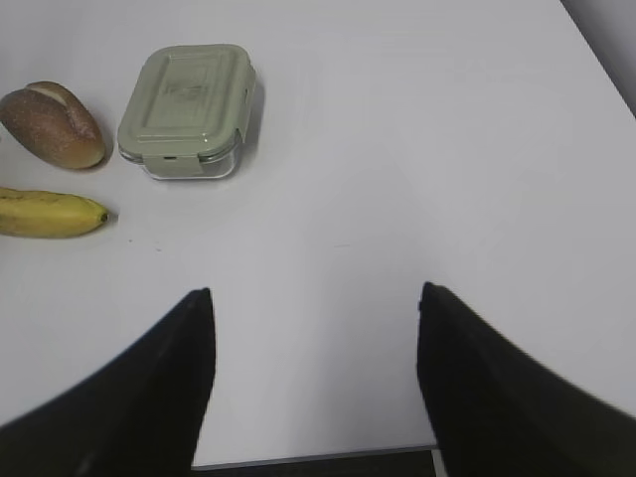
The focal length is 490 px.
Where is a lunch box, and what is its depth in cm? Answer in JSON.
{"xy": [185, 106], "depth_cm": 41.8}
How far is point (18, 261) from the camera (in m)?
0.41
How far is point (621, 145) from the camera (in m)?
0.43
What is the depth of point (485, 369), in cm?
8.3
